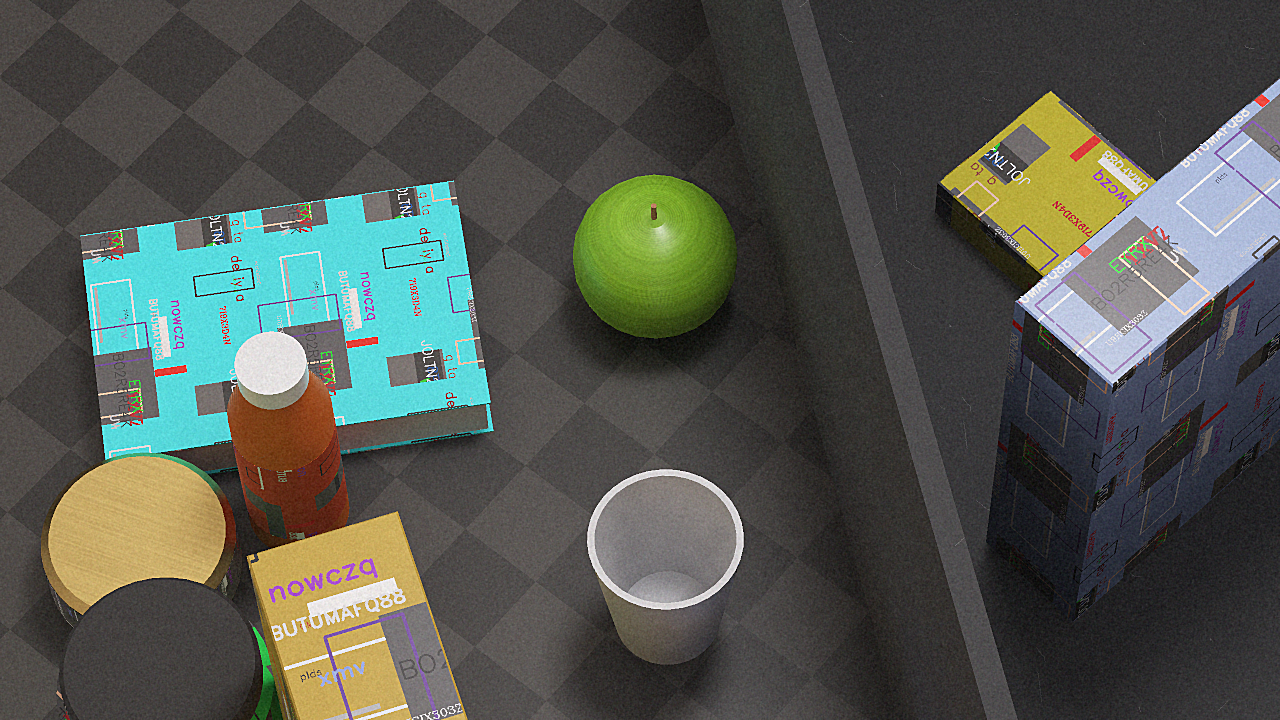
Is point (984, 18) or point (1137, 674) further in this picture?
point (984, 18)

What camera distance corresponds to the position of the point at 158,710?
1668mm

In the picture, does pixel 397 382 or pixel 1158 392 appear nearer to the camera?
pixel 1158 392

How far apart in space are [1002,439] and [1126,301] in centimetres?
12.2

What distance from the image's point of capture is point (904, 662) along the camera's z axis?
1759mm

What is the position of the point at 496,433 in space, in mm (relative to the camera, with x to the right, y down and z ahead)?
(-64, 33, 1882)

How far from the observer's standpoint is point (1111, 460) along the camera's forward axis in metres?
1.706

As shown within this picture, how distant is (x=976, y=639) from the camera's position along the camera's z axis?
1586 mm

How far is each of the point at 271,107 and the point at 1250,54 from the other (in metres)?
0.460

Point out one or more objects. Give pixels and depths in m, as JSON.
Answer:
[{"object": "book", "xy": [306, 283], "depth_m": 1.890}, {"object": "can", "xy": [137, 530], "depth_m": 1.822}]

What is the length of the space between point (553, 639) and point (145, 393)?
0.213m

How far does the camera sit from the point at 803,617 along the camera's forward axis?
6.021 feet

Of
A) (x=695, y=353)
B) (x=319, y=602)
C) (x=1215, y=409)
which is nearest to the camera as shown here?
(x=319, y=602)

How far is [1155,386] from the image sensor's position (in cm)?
168.1

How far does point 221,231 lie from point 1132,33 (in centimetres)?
43.8

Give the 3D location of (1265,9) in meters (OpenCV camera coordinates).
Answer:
(0.295, -0.165, 1.982)

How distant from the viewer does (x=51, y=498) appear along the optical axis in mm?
1870

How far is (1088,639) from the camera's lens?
1824 mm
